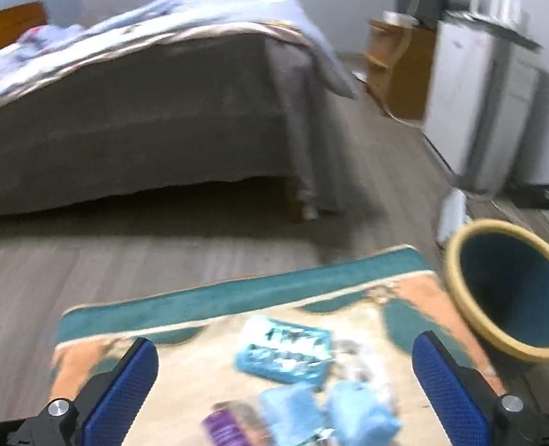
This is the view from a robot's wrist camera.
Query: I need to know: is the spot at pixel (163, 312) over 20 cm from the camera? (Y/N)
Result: Y
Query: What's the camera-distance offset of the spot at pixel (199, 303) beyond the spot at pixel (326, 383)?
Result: about 7.1 cm
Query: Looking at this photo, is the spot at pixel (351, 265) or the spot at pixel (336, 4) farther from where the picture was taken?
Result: the spot at pixel (336, 4)
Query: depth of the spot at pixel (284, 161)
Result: about 73.9 cm
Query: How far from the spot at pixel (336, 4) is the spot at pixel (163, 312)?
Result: about 314.8 cm
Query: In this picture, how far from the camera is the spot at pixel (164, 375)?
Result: about 30.4 cm
